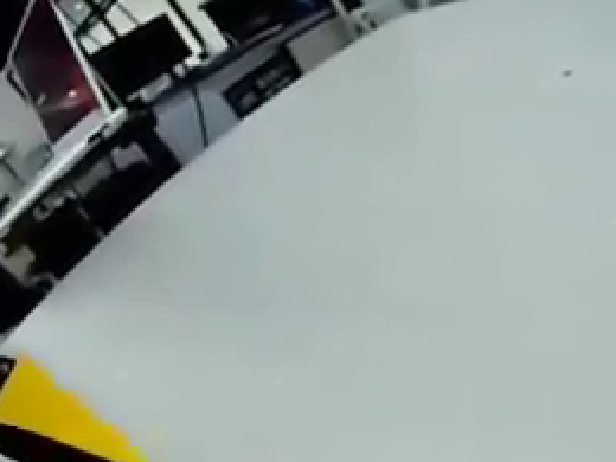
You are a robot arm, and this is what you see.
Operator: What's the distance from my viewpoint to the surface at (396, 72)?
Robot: 58.7 cm
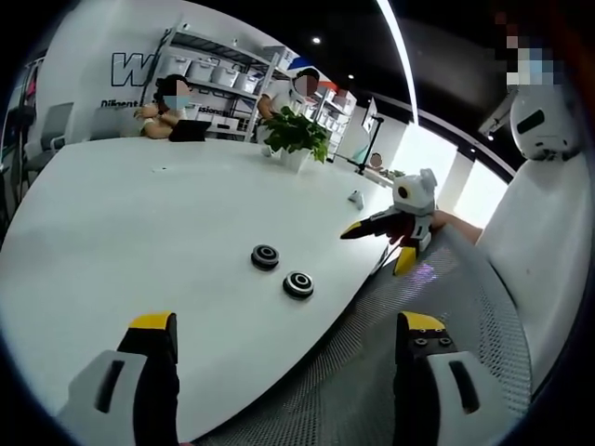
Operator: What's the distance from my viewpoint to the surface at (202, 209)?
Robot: 37.8 cm
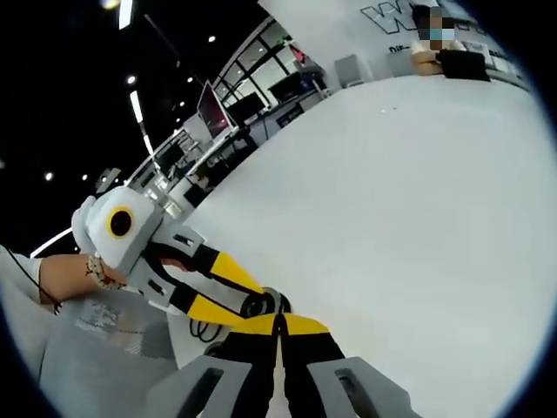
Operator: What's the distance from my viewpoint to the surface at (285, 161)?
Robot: 38.0 cm
